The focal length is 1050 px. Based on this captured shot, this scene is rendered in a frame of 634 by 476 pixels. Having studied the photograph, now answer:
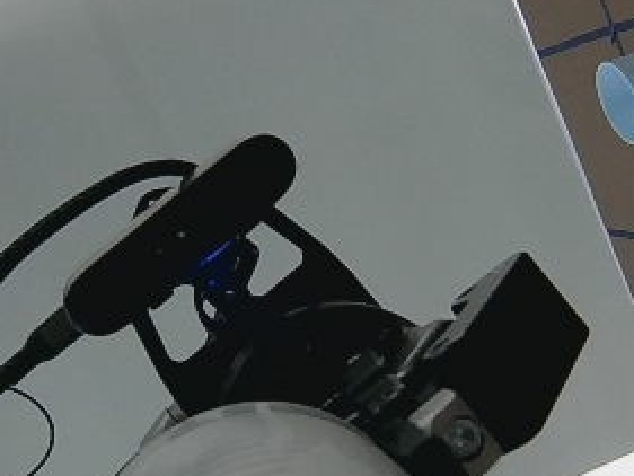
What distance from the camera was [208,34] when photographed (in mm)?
2463

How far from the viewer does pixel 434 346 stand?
0.26 metres

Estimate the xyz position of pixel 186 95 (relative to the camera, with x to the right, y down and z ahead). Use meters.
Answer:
(-0.309, -0.335, 2.474)

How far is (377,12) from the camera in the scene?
2500 mm

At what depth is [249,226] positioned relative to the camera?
0.33m

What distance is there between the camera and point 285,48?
248.6 cm

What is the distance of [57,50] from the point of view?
2430mm

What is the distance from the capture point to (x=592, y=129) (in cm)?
125.8

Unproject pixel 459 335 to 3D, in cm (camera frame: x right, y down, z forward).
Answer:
(3.3, 2.3, 24.7)

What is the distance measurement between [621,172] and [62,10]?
1.58m

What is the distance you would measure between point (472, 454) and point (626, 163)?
1033 mm

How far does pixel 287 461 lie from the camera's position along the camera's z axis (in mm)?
154

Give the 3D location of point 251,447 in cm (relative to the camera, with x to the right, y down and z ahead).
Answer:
(-1.0, 3.3, 16.5)

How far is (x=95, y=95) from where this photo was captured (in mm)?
2450
